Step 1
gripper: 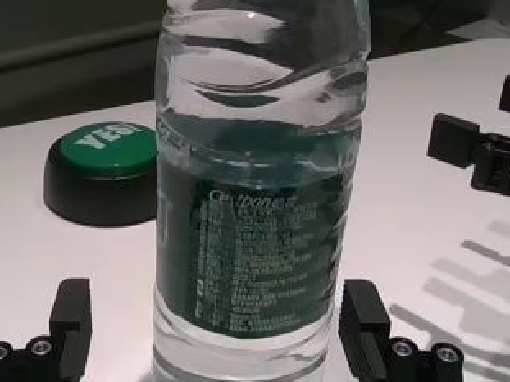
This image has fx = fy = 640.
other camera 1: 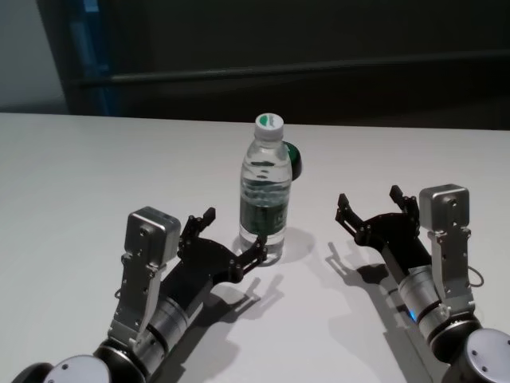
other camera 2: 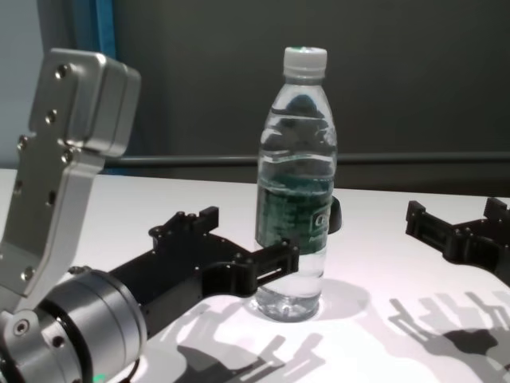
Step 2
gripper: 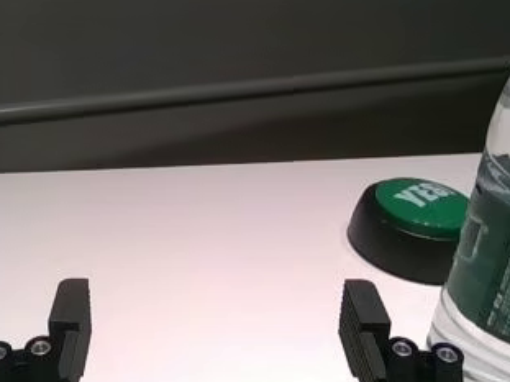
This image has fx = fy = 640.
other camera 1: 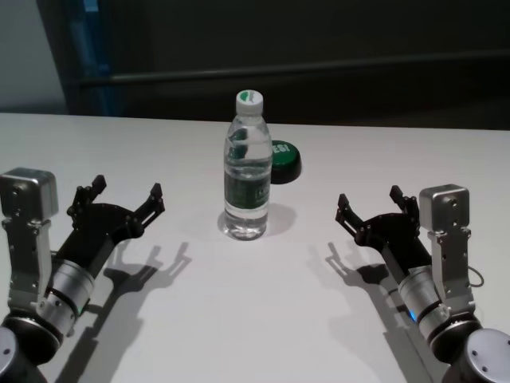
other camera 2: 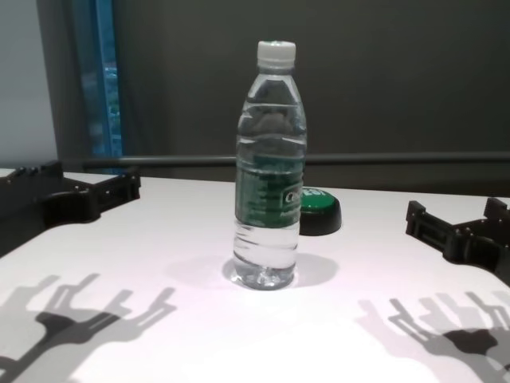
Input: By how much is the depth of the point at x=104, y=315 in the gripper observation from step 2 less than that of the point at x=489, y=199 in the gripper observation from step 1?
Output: 8.8 centimeters.
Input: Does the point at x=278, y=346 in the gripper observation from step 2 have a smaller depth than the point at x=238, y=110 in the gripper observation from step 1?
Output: No.
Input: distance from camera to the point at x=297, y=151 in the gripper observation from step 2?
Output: ~111.9 centimeters.
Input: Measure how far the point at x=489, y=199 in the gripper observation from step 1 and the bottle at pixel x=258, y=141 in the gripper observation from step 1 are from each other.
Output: ~30.7 centimeters.
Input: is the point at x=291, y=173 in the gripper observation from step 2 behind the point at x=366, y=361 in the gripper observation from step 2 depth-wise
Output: Yes.
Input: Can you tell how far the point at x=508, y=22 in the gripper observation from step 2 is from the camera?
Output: ~121.5 centimeters.
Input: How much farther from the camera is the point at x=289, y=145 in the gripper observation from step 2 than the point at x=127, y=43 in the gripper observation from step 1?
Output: 24.7 centimeters.
